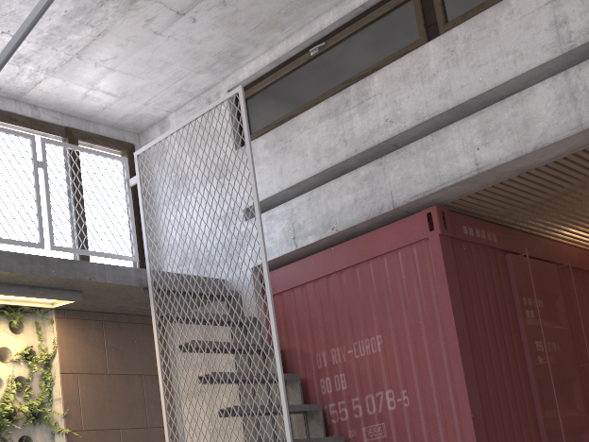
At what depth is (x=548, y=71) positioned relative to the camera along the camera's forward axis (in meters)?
5.94

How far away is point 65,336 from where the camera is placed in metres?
7.16

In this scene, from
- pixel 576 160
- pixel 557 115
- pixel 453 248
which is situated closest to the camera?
pixel 557 115

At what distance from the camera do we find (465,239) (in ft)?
21.6

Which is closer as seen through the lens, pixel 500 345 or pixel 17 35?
pixel 17 35

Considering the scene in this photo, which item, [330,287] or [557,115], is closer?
[557,115]

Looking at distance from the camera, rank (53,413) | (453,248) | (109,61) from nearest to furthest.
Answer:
1. (453,248)
2. (53,413)
3. (109,61)

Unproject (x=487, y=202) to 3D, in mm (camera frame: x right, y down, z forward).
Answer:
(1540, -137, 6715)

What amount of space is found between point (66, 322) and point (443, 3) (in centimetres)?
407

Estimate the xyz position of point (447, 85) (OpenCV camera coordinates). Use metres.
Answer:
(1.13, -0.98, 6.32)

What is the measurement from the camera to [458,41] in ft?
20.7

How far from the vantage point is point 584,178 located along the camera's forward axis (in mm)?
6441

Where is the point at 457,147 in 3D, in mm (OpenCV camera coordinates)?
(1183, -519, 6175)

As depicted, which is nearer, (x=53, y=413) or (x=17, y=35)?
(x=17, y=35)

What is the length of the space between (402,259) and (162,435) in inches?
114

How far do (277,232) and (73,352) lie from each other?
2.08 meters

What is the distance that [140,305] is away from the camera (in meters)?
7.50

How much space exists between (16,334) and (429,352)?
11.5 ft

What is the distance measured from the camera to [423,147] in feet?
20.9

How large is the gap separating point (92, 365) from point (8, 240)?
5.34 ft

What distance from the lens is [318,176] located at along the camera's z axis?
714 centimetres

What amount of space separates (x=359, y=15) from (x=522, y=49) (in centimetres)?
167

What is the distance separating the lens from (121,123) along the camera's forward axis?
28.2ft
